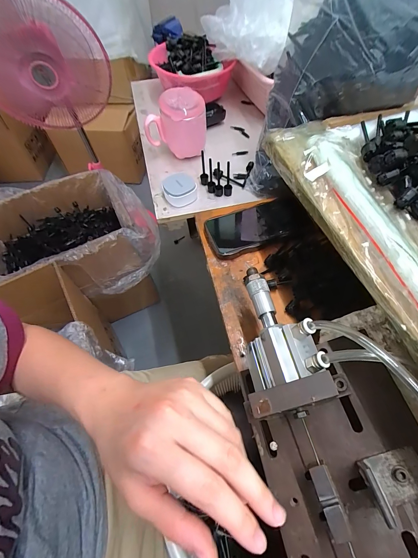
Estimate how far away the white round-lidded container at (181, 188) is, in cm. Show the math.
Edges: (162, 190), (197, 190)
Real span ≈ 6.1 cm
Apparent span = 197 − 162 = 35 px
Focal length ≈ 270 px
Depth = focal length × real span / apparent span = 270 × 6.1 / 35 = 47.1 cm
